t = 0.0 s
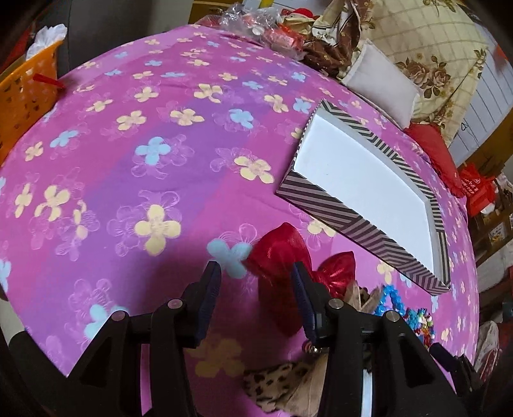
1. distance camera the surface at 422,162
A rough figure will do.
approx. 49 cm
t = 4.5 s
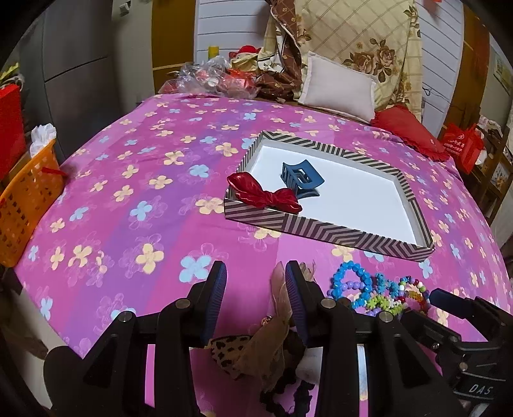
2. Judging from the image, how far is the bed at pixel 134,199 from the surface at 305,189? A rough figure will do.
approx. 28 cm
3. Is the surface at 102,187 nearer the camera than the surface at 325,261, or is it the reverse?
the surface at 325,261
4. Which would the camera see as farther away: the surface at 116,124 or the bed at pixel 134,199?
the surface at 116,124
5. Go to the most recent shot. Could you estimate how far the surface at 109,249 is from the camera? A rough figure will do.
approx. 21 cm
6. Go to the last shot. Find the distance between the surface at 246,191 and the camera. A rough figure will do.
approx. 25 cm
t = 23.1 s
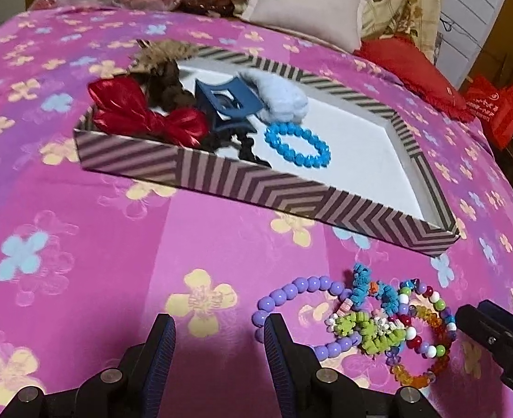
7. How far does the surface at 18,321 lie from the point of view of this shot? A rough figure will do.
approx. 11 cm
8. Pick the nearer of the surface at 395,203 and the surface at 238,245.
the surface at 238,245
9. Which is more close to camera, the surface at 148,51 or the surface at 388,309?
the surface at 388,309
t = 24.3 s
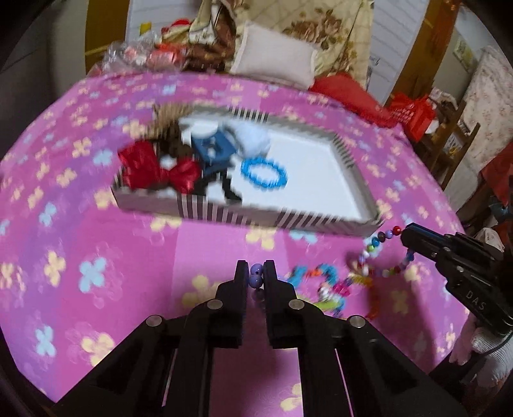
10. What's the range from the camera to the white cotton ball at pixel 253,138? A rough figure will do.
approx. 27 cm
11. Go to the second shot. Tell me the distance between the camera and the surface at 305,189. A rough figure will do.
approx. 29 cm
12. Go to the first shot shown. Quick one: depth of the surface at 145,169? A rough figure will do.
approx. 16 cm
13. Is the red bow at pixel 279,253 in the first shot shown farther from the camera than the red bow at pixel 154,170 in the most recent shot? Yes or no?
no
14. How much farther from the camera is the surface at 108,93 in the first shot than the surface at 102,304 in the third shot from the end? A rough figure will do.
3 cm
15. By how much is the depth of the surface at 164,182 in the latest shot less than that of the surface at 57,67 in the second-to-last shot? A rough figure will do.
9 cm
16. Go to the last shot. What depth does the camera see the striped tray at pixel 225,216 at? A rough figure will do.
approx. 20 cm
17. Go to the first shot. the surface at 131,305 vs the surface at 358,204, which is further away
the surface at 358,204
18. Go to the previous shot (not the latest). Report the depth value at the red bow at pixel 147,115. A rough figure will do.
approx. 20 cm
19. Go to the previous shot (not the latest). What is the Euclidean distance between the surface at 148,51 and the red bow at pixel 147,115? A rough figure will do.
approx. 9 cm
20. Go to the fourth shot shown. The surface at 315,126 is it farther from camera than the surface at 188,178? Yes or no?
yes
